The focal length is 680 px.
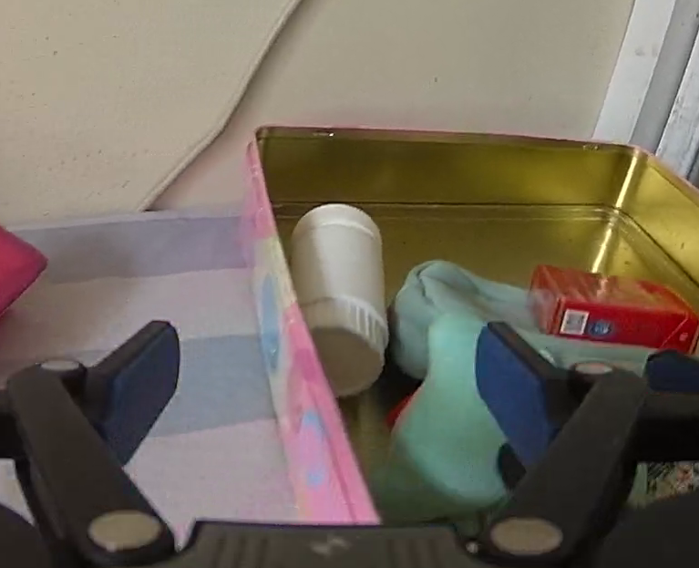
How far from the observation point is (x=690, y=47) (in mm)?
540

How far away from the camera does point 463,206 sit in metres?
0.485

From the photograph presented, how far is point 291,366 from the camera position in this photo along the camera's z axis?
10.68 inches

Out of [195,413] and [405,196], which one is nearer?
[195,413]

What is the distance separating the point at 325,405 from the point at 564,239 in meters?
0.324

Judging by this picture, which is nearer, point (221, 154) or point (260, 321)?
point (260, 321)

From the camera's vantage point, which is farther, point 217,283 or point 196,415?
point 217,283

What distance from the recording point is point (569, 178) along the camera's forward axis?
49.2 cm

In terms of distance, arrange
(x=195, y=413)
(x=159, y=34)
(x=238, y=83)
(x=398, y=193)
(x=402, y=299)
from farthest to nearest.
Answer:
(x=398, y=193) → (x=238, y=83) → (x=159, y=34) → (x=402, y=299) → (x=195, y=413)

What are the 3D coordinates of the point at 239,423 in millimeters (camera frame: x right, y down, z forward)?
(-49, 64, 300)

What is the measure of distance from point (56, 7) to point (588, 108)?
46.8 centimetres

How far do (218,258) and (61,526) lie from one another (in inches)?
13.59

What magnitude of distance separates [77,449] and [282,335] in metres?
0.202

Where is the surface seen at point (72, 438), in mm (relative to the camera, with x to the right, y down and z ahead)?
(-35, 21, 80)

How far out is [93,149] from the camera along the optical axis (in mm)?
393

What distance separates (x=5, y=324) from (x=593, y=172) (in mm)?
417

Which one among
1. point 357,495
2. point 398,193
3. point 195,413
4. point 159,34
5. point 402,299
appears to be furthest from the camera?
point 398,193

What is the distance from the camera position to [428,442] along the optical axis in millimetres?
233

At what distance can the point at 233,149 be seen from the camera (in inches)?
17.36

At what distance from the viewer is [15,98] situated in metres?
0.349

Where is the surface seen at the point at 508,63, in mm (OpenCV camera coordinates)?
(128, -172, 511)

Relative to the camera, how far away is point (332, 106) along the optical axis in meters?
0.457
